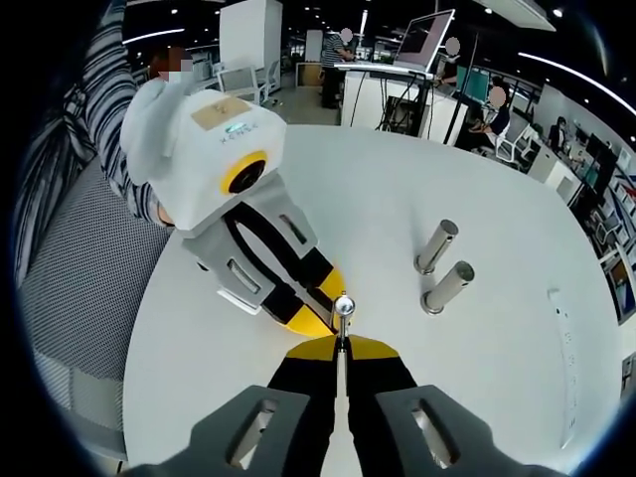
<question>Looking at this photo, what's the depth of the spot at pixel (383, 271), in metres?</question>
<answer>Roughly 0.212 metres.</answer>
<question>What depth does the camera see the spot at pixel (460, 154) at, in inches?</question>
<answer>Roughly 17.3 inches.</answer>
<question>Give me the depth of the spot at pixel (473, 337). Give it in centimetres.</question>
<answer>Roughly 16.5 centimetres.</answer>
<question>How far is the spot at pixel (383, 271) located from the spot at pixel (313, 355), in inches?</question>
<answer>Roughly 5.7 inches.</answer>
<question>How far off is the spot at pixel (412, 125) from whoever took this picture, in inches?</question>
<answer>Roughly 26.5 inches.</answer>
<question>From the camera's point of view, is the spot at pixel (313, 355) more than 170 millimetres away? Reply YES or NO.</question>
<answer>NO.</answer>
